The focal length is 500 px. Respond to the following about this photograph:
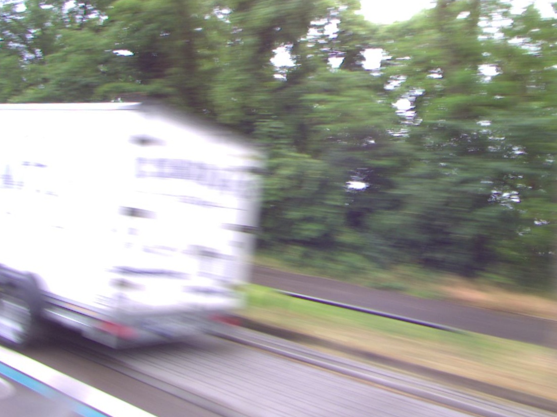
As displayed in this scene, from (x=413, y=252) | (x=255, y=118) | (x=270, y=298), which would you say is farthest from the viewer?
(x=255, y=118)

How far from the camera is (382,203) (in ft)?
46.8

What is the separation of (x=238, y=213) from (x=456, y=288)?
7.26 m

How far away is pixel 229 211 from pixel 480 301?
286 inches

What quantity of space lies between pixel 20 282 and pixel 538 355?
19.5ft

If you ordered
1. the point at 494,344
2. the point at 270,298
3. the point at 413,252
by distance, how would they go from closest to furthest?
the point at 494,344, the point at 270,298, the point at 413,252

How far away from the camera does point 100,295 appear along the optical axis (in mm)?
4935

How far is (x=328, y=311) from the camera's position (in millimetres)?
8138

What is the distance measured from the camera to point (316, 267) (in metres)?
13.8

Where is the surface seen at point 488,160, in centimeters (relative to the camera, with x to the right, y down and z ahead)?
(546, -124, 1243)

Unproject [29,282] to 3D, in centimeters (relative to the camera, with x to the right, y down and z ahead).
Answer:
(-246, 73, 533)

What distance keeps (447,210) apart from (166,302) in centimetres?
883

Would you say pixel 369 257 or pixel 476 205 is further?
pixel 369 257

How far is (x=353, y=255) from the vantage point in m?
13.1

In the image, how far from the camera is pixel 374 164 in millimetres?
13424

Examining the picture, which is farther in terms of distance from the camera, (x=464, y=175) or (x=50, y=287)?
(x=464, y=175)

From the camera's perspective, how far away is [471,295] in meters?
11.0

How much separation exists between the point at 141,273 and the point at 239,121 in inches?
545

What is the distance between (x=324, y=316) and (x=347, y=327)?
774 millimetres

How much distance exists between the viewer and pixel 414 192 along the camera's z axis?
12615 millimetres

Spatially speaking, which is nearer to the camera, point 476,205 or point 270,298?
point 270,298

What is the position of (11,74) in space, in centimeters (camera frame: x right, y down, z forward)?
(-1001, -487, 2094)

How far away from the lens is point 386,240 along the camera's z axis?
45.0 ft
